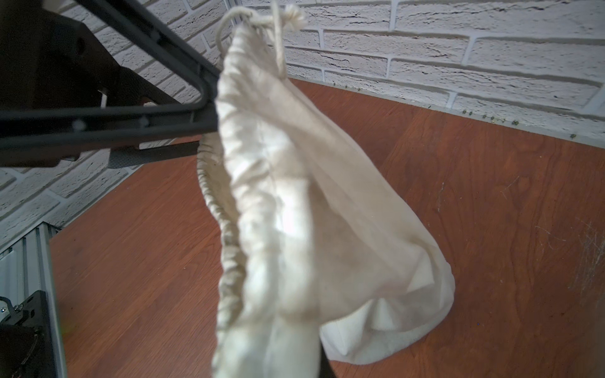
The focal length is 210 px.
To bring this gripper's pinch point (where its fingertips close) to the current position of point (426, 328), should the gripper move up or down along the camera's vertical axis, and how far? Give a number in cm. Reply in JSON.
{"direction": "down", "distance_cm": 9.4}

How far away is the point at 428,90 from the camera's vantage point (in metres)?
0.445

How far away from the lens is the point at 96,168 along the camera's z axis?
0.556 m

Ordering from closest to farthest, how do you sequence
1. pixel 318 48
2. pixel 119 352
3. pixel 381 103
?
1. pixel 119 352
2. pixel 381 103
3. pixel 318 48

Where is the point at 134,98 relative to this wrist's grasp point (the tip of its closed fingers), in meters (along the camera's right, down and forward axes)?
(-0.103, -0.104, 0.044)

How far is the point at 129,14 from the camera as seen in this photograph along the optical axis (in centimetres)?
6.8

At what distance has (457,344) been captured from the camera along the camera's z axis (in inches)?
8.83

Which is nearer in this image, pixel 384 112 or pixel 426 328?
pixel 426 328

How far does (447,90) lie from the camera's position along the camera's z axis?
1.386ft

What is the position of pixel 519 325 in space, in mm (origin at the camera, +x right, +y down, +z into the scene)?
(238, 137, 222)

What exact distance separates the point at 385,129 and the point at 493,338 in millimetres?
329

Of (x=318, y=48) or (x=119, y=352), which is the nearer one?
(x=119, y=352)

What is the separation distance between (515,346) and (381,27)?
0.500m

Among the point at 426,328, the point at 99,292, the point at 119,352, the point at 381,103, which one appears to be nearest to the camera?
the point at 426,328

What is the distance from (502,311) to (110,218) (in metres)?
0.681

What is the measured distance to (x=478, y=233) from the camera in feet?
0.922

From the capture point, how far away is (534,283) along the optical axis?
0.782 feet

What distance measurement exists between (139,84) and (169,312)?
30.8 cm

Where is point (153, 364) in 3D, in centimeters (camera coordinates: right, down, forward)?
(-18.2, 22.1, 28.0)

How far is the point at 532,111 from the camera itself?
1.173ft

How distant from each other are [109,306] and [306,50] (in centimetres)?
67.9

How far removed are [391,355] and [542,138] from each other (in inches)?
15.40

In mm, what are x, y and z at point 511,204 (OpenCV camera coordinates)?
(303, 24, 292)

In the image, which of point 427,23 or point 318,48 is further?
point 318,48

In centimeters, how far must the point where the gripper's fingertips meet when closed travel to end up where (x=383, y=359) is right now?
21.0

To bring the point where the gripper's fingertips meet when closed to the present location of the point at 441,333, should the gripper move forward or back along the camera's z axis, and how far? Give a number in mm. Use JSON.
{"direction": "forward", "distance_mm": 137}

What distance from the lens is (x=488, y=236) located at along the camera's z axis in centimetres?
27.6
